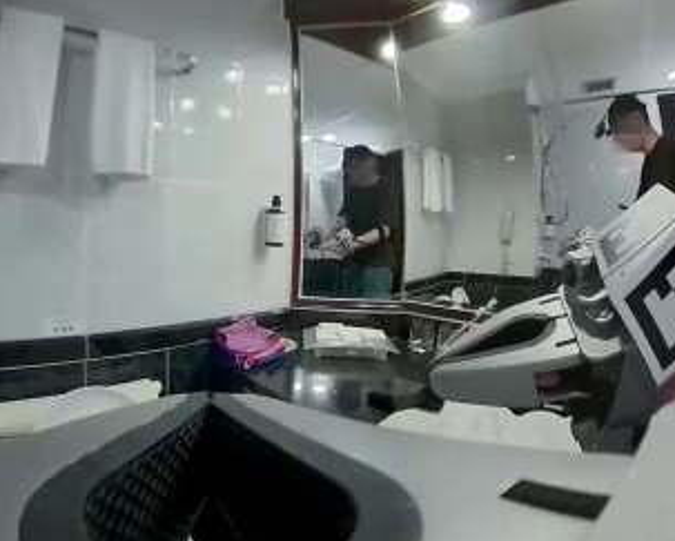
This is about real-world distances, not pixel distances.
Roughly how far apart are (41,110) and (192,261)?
0.552 meters

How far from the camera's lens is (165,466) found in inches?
3.02

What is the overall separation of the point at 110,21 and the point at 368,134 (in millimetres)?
976

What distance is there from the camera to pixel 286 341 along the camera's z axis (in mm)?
1006

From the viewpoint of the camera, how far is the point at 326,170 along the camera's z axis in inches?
48.51

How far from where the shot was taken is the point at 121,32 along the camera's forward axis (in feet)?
1.987

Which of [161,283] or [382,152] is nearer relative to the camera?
[161,283]

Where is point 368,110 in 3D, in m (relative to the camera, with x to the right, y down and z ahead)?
(0.148, -0.608, 1.264)

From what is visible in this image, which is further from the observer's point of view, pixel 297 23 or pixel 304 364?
pixel 297 23

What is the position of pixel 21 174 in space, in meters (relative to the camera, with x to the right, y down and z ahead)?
(-0.653, -0.196, 0.481)

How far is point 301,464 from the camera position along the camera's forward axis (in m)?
0.075

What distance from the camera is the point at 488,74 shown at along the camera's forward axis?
1.493 m

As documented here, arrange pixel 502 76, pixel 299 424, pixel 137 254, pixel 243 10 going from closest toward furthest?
pixel 299 424
pixel 137 254
pixel 243 10
pixel 502 76

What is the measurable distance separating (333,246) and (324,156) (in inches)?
12.93

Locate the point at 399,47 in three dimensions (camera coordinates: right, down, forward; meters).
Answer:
(0.288, -0.821, 1.176)

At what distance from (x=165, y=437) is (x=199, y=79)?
3.300ft

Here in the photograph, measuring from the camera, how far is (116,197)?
0.672 meters

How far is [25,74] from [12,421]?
0.752m

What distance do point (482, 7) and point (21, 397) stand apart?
6.182 ft

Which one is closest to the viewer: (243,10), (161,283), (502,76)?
(161,283)

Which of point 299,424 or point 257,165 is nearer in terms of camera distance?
point 299,424

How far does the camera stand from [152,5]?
2.170ft

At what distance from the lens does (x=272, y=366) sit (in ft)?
2.987
